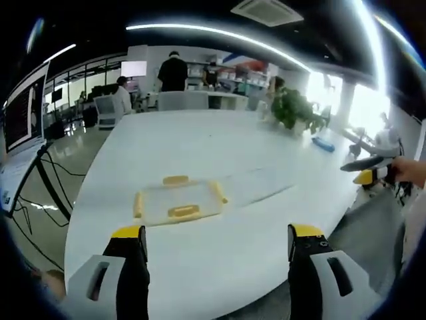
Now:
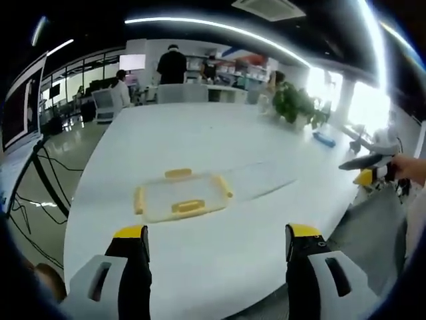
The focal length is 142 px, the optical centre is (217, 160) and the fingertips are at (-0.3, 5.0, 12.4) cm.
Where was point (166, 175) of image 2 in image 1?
[164, 181]
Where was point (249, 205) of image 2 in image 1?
[246, 210]
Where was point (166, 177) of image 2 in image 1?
[164, 183]
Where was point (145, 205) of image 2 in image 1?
[144, 209]
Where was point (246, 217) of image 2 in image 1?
[241, 222]
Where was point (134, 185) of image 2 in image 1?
[134, 190]
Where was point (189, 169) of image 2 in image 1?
[186, 176]
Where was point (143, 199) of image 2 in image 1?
[142, 204]
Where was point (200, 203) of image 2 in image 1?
[195, 208]
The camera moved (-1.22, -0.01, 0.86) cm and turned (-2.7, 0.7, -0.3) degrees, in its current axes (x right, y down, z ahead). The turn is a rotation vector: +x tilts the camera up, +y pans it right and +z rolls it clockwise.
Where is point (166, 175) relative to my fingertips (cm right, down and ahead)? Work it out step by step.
In image 1: (164, 181)
Lens distortion: small
With the camera's turn undone = (164, 181) rotated by (2.7, -0.7, 0.3) degrees = (162, 174)
Parallax in x = 162 - 166 = -4 px, too small to triangulate
Estimated depth ≈ 29.9 cm
Right of the camera ≈ -11.2 cm
Down from the camera ≈ 3.3 cm
From the fingertips = (right, down, depth) - fingertips = (-11.2, 3.3, 29.9) - (-0.3, 5.0, 12.4) = (-10.9, -1.7, 17.5) cm
Would the fingertips close on that exact spot? no
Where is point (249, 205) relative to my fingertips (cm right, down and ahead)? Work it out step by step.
In image 1: (246, 210)
Lens distortion: small
With the camera's turn undone = (246, 210) rotated by (2.7, -0.7, 0.3) degrees = (244, 203)
Parallax in x = 244 - 249 = -5 px, too small to triangulate
Estimated depth ≈ 28.6 cm
Right of the camera ≈ 7.0 cm
Down from the camera ≈ 9.7 cm
From the fingertips = (right, down, depth) - fingertips = (7.0, 9.7, 28.6) - (-0.3, 5.0, 12.4) = (7.3, 4.7, 16.2) cm
Would the fingertips close on that exact spot? no
